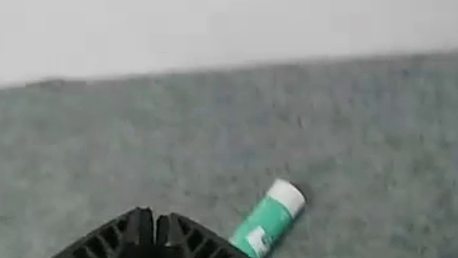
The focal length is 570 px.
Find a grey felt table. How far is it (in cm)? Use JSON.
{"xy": [442, 178], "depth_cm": 30.8}
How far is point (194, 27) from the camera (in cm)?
43.3
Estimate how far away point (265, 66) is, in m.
0.403
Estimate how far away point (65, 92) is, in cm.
45.9
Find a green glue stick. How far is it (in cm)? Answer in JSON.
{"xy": [267, 219], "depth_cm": 31.6}
